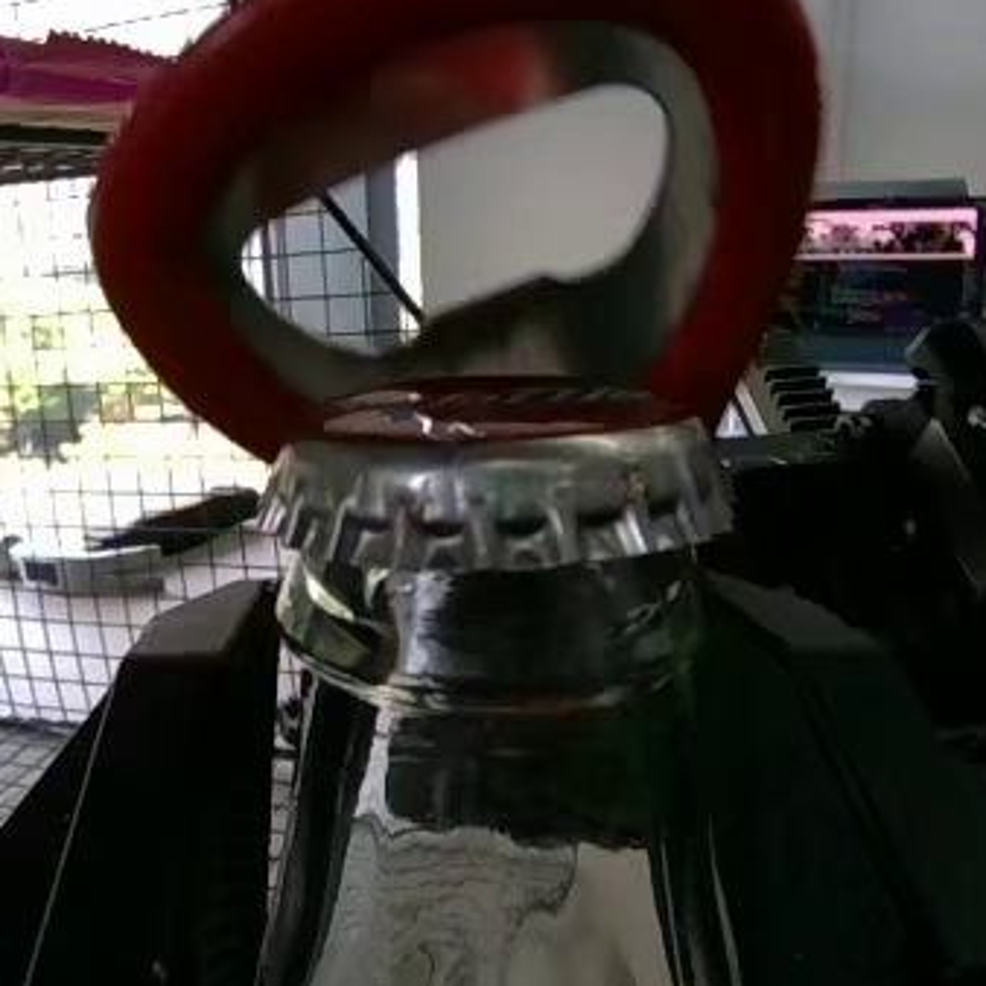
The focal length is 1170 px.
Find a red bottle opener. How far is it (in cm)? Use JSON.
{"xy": [471, 10], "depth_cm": 6.2}
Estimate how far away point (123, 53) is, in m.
0.236
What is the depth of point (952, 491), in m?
0.131
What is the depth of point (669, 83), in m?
0.067
